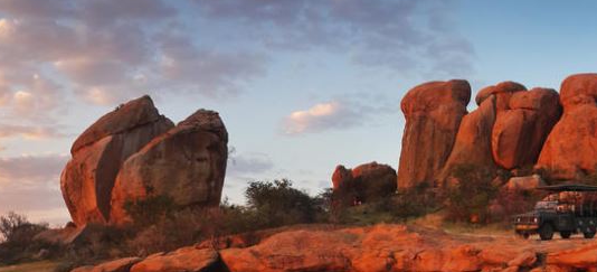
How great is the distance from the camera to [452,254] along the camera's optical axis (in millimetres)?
19047

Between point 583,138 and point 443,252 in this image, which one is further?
point 583,138

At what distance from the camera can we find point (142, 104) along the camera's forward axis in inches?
1842

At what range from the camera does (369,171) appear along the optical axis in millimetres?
61655

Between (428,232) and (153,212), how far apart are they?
18481mm

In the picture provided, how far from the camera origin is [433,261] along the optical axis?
19254 millimetres

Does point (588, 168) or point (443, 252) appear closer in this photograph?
point (443, 252)

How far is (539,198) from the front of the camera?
4177 cm

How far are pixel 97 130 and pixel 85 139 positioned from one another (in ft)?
3.33

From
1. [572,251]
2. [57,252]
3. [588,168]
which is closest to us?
[572,251]

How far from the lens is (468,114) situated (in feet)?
192

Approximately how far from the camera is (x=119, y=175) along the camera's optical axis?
41.7 meters

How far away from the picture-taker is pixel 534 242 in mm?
20024

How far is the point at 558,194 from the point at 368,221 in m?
12.7

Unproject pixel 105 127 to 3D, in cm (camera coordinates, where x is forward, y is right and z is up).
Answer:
(4580, -1182, 55)

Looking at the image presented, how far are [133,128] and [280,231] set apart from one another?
2186 cm

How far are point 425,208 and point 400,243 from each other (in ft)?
76.3

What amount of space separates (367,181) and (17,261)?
3089cm

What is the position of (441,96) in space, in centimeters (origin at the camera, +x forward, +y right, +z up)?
(6141, 1173, 322)

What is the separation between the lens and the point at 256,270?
22.0 meters

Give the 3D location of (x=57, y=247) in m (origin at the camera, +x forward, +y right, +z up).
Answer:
(37.23, -11.98, -5.56)

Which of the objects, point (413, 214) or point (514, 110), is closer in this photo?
point (413, 214)

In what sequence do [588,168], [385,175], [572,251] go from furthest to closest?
1. [385,175]
2. [588,168]
3. [572,251]
